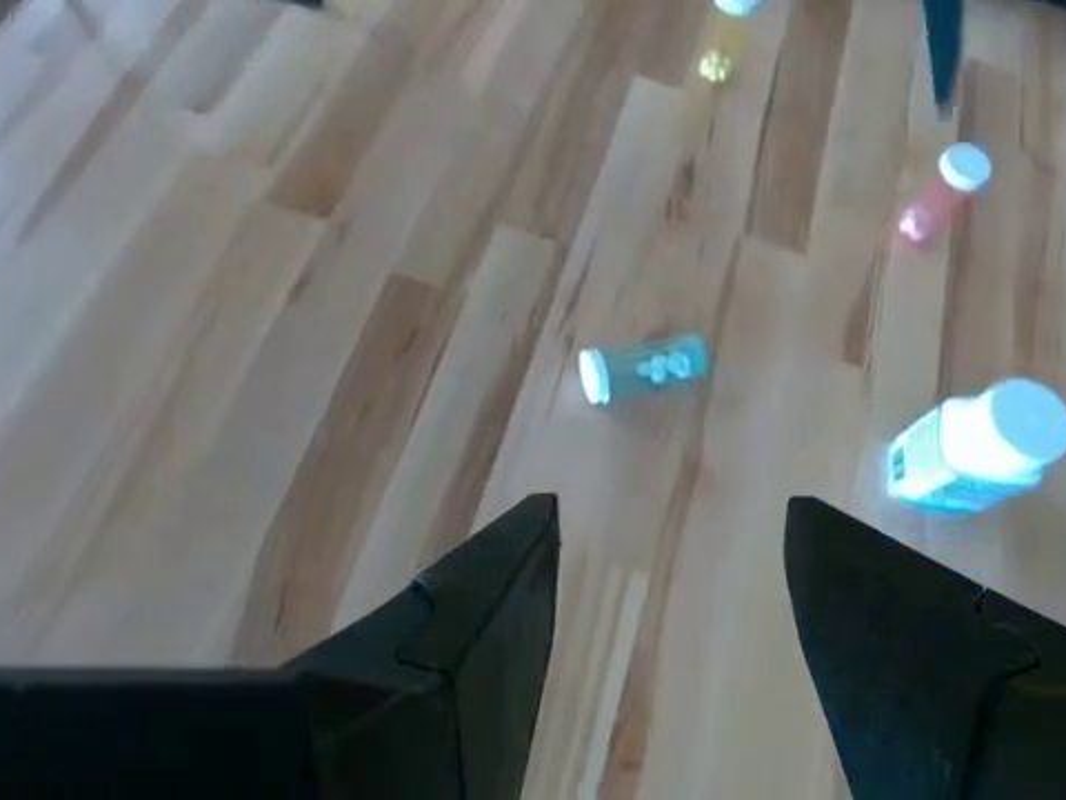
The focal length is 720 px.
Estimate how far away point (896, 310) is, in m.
0.42
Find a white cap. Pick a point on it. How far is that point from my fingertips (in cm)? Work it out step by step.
Where the fingertips would meet: pixel (687, 532), depth ~ 11.0 cm
White cap: pixel (1022, 412), depth ~ 30.8 cm
Forward = object depth - fingertip depth = 30.8 - 11.0 = 19.8 cm
Right of the fingertips ~ 16.3 cm
Down from the fingertips ~ -1.6 cm
Total distance = sqrt(forward**2 + right**2 + down**2) = sqrt(19.8**2 + 16.3**2 + (-1.6)**2) = 25.7 cm
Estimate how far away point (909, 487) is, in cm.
36.7
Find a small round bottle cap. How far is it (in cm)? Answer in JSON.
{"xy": [594, 367], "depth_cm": 36.4}
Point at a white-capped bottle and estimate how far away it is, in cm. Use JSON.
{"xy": [973, 454], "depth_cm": 31.8}
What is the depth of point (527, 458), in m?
0.36
